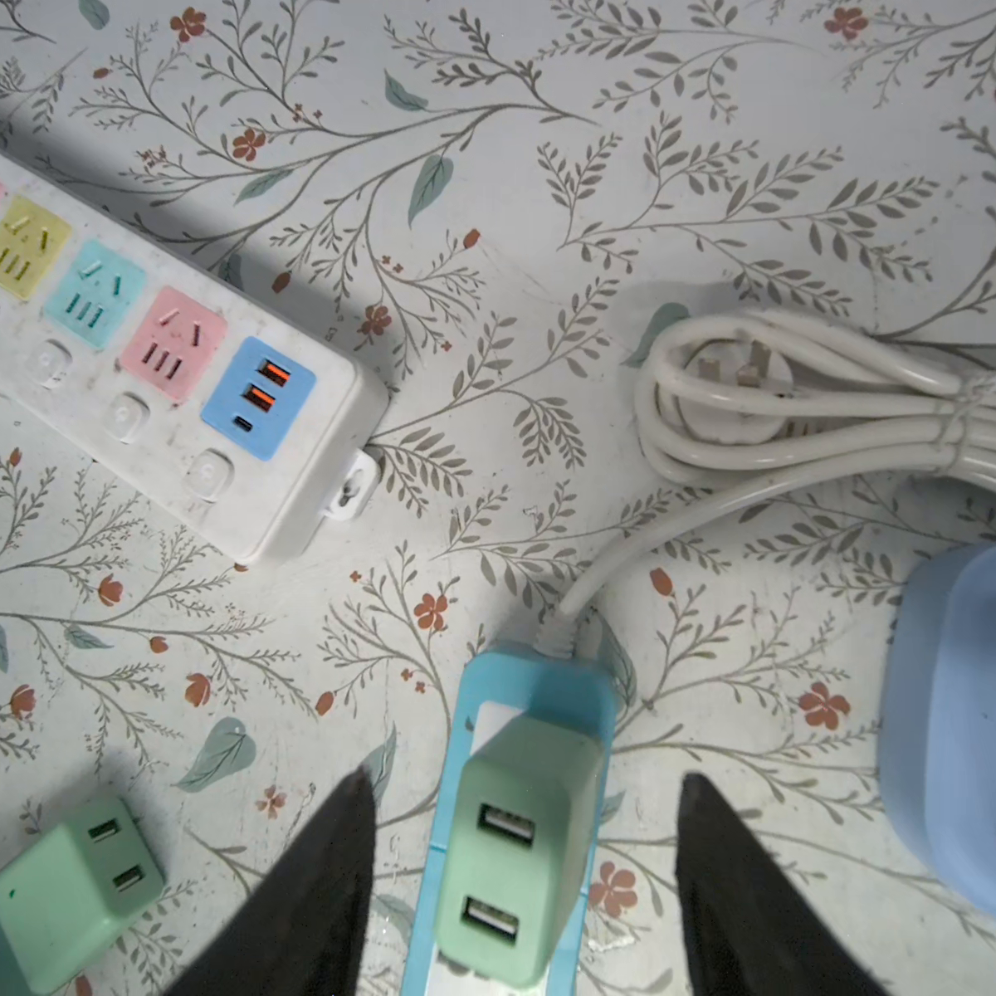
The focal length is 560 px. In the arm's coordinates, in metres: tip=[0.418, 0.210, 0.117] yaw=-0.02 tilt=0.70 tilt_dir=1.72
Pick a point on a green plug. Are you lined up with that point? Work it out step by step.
Green plug: at (54, 907)
Going straight down, the gripper lands at: (538, 764)
Gap right in the picture ≈ -0.168 m
Gap up in the picture ≈ -0.057 m
Picture right, in the arm's axes = (cos(yaw), sin(yaw)) = (cos(-0.02), sin(-0.02)) = (1.000, -0.020)
Picture up, in the arm's axes = (-sin(yaw), cos(yaw)) = (0.020, 1.000)
Move = gap right × picture right + gap up × picture up = -0.168 × (1.000, -0.020) + (-0.057) × (0.020, 1.000) = (-0.169, -0.054) m
New position = tip + move = (0.418, 0.210) + (-0.169, -0.054) = (0.249, 0.156) m
Distance to move = √((-0.169)² + (-0.054)²) = 0.177 m
Lined up (within 0.02 m)? 0.177 ≥ 0.02, so no
